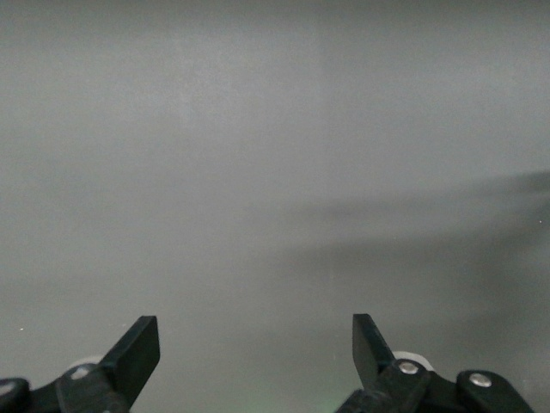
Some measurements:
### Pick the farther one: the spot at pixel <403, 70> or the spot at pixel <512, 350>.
spot at pixel <512, 350>

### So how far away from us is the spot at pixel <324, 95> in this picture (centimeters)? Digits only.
51.0

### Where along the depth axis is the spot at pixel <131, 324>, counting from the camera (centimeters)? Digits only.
59.9

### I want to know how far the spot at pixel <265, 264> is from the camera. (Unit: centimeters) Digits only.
57.3

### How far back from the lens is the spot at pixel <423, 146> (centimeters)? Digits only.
52.8

